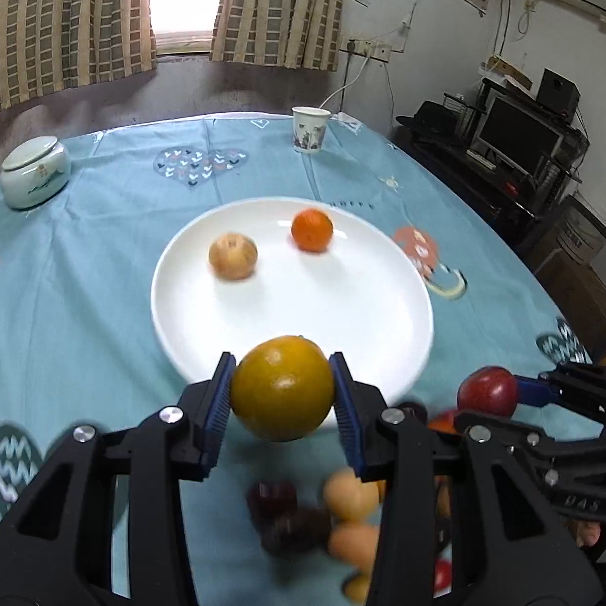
With a dark bar growing down from the image's top, would the paper cup stay uncovered longer than the tan fruit near (233, 256)?
[A] no [B] yes
[A]
A guess about which side of the small orange near (311, 230) the lidded white-green jar is on turned out correct. Which side was guessed, left or right?
[A] left [B] right
[A]
Would the lidded white-green jar be cut away before the middle if you cropped the photo bit by bit from its right side?
[A] no [B] yes
[A]
Judging sizes from this photo as if everything were the same distance away, would you overestimate or underestimate the size of the tan fruit near (233, 256) relative to the paper cup?
[A] underestimate [B] overestimate
[B]
